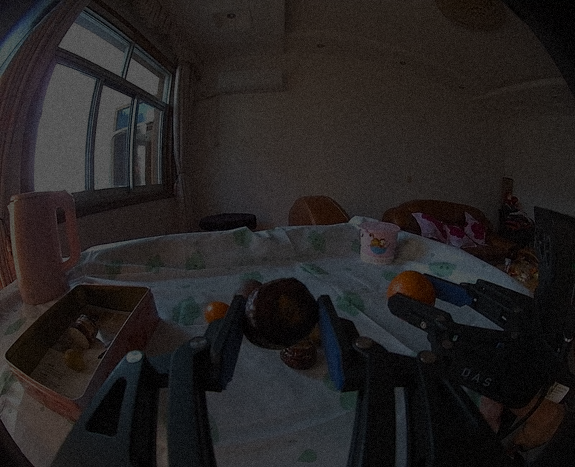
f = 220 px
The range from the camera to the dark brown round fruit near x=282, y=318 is 100 millimeters.
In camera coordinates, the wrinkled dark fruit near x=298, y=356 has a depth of 187 millimeters.
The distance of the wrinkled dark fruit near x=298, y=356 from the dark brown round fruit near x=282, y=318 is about 113 millimeters.
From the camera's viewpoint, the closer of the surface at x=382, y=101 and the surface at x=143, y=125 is the surface at x=143, y=125.
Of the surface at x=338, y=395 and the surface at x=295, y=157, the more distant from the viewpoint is the surface at x=295, y=157.
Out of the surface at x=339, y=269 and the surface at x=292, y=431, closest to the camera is the surface at x=292, y=431.
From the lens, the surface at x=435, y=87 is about 2065 millimeters away.
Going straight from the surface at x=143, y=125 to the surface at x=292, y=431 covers 2360 millimeters.
